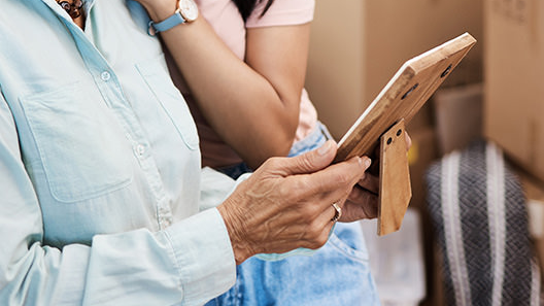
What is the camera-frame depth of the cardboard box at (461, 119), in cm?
264.3
